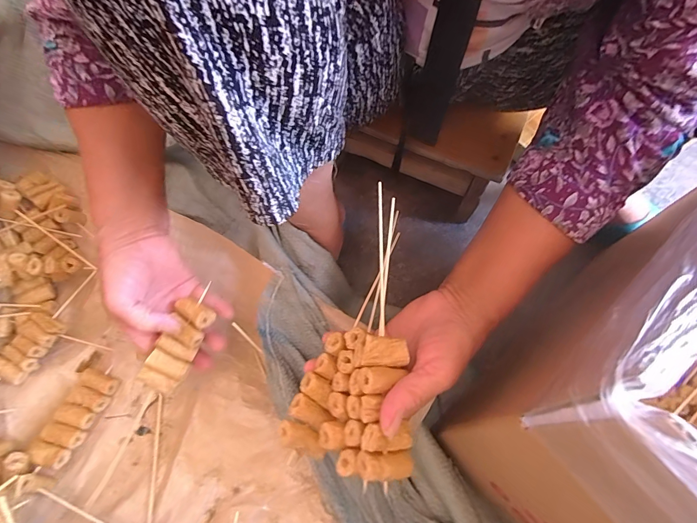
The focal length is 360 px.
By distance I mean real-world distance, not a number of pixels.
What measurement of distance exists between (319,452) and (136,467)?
0.24 m

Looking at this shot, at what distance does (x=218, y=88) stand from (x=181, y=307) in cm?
24.7

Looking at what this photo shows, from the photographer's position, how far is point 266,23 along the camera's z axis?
153mm

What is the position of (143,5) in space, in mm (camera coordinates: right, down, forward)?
(-80, -100, 139)

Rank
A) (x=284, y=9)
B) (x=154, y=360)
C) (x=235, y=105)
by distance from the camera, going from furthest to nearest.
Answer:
(x=154, y=360)
(x=235, y=105)
(x=284, y=9)

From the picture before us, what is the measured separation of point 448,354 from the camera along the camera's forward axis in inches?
10.20

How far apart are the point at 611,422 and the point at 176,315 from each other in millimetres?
350

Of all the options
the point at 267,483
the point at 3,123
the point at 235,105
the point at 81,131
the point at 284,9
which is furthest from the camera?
the point at 3,123

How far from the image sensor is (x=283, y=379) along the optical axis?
1.215 feet

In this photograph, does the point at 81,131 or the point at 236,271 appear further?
the point at 236,271

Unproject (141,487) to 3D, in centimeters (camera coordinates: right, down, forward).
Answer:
(-21.9, 24.0, 37.6)

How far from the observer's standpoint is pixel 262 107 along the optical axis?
7.66 inches

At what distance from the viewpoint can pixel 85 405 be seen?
1.316 feet

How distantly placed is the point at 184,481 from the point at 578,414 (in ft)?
1.28

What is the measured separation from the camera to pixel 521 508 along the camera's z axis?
28.7 centimetres

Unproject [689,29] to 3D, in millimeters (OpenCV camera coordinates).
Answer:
(186, -127, 194)

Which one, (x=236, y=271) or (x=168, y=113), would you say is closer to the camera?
(x=168, y=113)

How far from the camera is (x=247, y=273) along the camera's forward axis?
0.43m

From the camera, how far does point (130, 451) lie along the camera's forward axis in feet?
1.30

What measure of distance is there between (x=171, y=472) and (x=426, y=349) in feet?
1.03

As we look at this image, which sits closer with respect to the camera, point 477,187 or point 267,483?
point 267,483

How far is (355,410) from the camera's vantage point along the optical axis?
0.884 ft

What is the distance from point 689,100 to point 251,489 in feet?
1.62
